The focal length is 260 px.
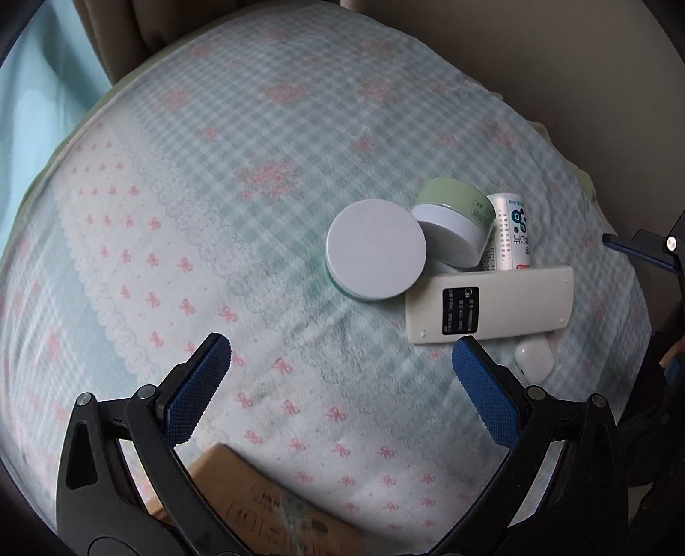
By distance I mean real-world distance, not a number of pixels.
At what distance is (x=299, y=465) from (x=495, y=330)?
0.687ft

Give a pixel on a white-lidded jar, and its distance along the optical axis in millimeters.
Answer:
[376, 249], 179 millimeters

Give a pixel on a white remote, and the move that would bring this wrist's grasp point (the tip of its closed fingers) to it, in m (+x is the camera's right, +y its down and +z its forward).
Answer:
[490, 304], offset (0.125, -0.002, 0.065)

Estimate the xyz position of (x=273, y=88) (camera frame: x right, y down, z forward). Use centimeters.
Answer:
(-8.6, -22.0, 26.7)

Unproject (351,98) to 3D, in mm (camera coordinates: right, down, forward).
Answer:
(11, -199, 269)

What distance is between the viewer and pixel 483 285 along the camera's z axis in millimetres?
196

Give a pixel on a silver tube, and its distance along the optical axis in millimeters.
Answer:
[508, 233], 211 millimeters

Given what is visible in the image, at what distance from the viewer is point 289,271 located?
0.721ft

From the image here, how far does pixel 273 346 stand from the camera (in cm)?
20.5

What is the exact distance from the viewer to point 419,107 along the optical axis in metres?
0.275

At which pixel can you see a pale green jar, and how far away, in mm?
[455,223], 185 mm

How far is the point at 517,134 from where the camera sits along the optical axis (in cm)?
27.7

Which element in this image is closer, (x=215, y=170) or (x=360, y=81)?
(x=215, y=170)

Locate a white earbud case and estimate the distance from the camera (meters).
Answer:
(534, 362), 0.203 meters

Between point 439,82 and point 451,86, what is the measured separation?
0.019 m

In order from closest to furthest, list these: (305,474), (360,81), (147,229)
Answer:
1. (305,474)
2. (147,229)
3. (360,81)

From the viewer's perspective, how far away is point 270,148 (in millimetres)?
246

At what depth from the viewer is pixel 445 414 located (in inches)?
7.92

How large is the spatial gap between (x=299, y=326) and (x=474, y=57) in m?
0.711

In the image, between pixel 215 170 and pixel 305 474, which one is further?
pixel 215 170

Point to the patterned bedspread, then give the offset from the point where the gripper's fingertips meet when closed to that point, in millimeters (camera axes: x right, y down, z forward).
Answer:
(214,180), offset (-128, -120, 103)

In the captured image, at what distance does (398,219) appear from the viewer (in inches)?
7.29

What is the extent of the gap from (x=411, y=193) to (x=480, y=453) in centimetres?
27.9
